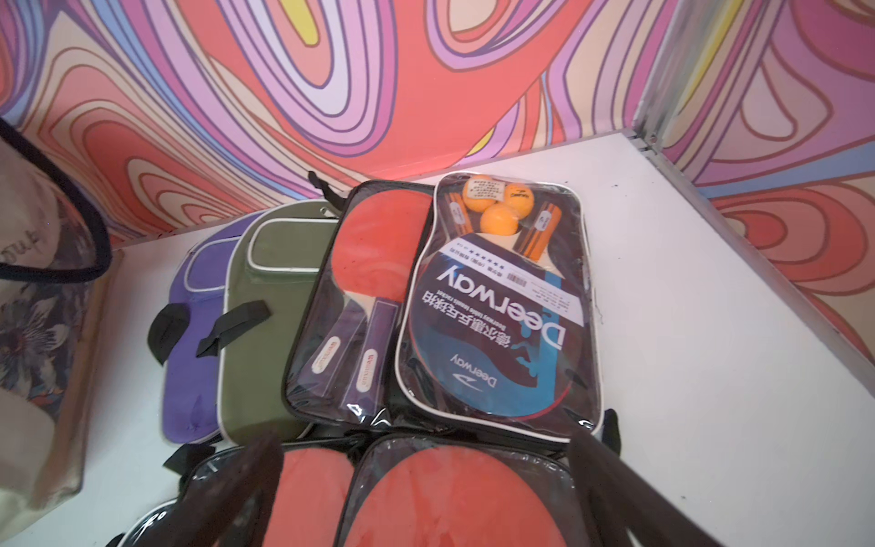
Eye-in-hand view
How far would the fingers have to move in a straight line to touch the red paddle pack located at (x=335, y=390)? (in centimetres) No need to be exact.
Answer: 18 cm
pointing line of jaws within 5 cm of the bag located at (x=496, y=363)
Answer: no
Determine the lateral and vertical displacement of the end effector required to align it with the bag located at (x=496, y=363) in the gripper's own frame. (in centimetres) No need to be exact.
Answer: right 6 cm, down 8 cm
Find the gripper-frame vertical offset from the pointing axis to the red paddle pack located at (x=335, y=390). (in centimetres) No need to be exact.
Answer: down 11 cm
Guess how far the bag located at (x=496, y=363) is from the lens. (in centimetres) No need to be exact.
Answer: 25 cm
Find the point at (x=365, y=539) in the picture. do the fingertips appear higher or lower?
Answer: higher
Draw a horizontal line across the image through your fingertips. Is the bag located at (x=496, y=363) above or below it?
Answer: above
